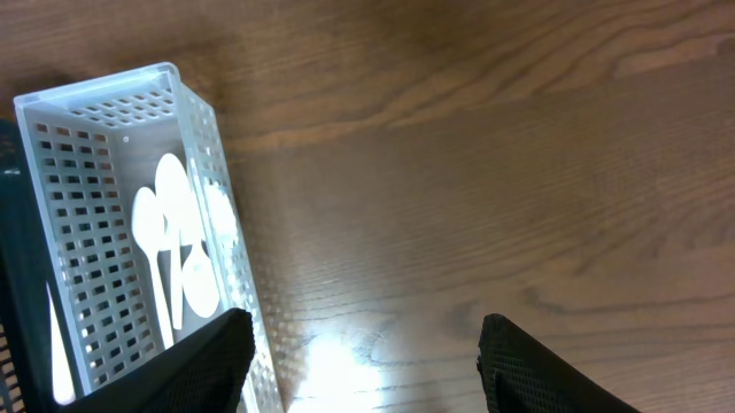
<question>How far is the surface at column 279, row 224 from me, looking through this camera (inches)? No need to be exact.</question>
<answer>Roughly 14 in from the viewpoint.</answer>
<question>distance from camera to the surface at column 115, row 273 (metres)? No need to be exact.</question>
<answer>0.33 m, roughly.</answer>
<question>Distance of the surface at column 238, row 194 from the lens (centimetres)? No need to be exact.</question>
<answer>36 cm from the camera.</answer>
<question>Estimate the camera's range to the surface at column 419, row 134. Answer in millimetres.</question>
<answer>Approximately 359 mm.</answer>
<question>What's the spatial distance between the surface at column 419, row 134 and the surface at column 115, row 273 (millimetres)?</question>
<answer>304 mm</answer>
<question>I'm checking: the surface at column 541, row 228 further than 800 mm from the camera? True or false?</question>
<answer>false</answer>
